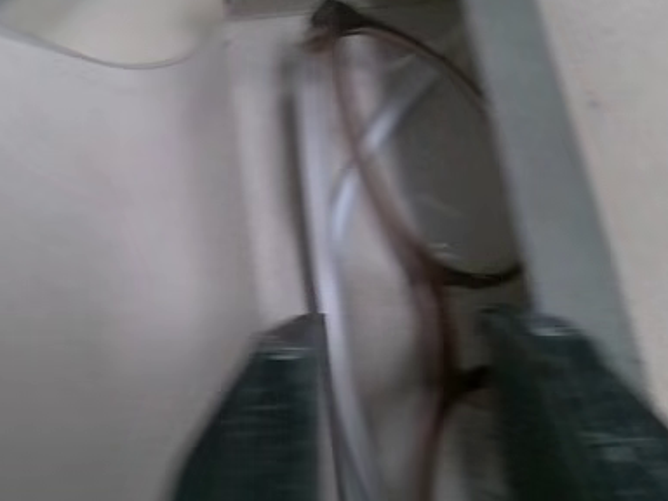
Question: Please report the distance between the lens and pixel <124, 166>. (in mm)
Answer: 143 mm

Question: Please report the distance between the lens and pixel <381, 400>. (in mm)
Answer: 132 mm

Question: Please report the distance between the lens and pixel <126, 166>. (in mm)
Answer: 144 mm

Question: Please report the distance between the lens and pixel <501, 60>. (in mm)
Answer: 119 mm

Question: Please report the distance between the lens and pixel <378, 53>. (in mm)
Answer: 156 mm

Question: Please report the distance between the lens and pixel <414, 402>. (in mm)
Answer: 132 mm

